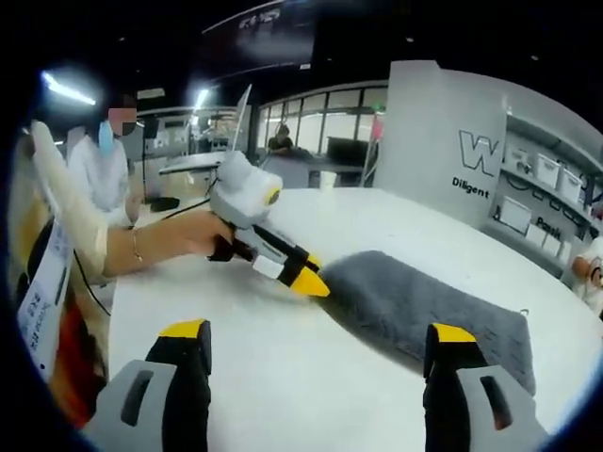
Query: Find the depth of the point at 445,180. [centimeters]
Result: 210.1 cm
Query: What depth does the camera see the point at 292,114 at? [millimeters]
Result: 4920 mm
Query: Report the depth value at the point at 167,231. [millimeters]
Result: 217 mm
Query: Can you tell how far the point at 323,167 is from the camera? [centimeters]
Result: 230.3 cm
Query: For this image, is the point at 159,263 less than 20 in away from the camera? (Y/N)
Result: Y
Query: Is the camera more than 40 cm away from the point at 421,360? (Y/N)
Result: N
